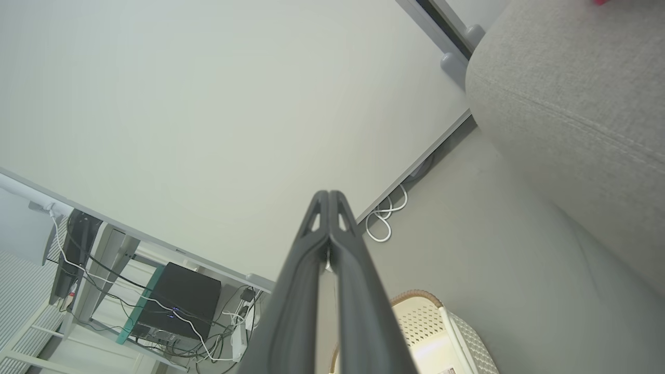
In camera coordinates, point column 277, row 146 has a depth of six hundred ninety-nine millimetres.
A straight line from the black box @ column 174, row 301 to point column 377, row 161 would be one thousand seven hundred seventy-five millimetres long.
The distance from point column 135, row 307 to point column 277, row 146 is one thousand six hundred nine millimetres.
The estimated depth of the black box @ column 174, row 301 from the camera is one thousand seven hundred seventeen millimetres.
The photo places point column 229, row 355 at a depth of one thousand three hundred thirty-three millimetres.
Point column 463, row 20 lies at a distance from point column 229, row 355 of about one thousand seven hundred twenty-seven millimetres.
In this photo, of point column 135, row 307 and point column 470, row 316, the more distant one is point column 135, row 307.
